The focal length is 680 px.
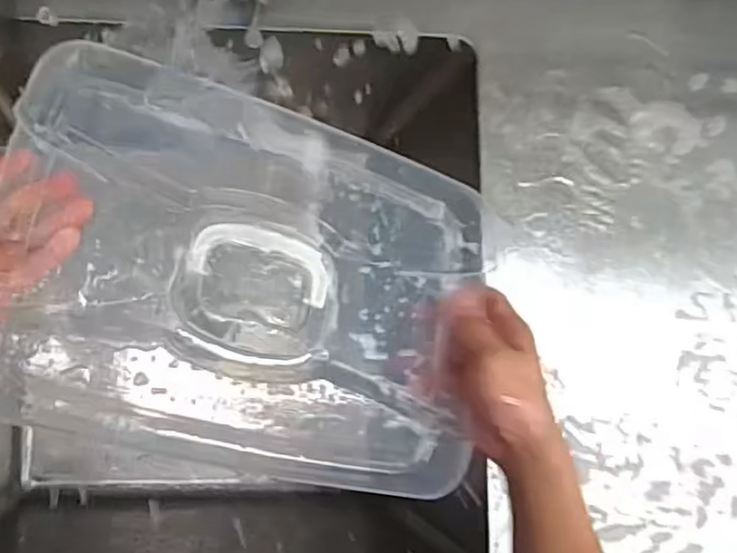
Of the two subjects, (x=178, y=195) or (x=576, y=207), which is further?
(x=576, y=207)

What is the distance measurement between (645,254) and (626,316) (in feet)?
0.208

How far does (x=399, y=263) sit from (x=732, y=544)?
1.348 feet

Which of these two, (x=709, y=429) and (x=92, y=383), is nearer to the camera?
(x=92, y=383)

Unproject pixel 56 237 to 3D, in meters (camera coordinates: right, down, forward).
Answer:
(-0.215, -0.027, 0.436)

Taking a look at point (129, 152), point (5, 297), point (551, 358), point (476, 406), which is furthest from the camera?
point (551, 358)

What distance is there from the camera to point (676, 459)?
0.698m

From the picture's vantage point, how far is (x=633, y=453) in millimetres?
686

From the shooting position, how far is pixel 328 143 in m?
0.560

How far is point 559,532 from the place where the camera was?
1.699 feet

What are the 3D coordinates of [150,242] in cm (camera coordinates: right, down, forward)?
(-15.9, -2.5, 47.3)

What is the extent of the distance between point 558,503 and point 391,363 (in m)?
0.157

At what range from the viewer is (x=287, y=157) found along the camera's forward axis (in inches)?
21.05

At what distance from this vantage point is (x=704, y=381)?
714 mm

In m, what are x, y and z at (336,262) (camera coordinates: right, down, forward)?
(-0.029, -0.011, 0.557)

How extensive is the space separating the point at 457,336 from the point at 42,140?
1.164ft

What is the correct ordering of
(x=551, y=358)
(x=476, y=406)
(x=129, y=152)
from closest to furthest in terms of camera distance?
(x=129, y=152)
(x=476, y=406)
(x=551, y=358)

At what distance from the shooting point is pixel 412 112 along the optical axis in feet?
2.313

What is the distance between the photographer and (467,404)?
56.6cm

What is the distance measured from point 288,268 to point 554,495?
0.832 feet

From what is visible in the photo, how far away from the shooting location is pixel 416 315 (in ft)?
1.928

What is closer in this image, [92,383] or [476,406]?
[92,383]

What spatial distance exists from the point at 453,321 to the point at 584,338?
16.9 centimetres
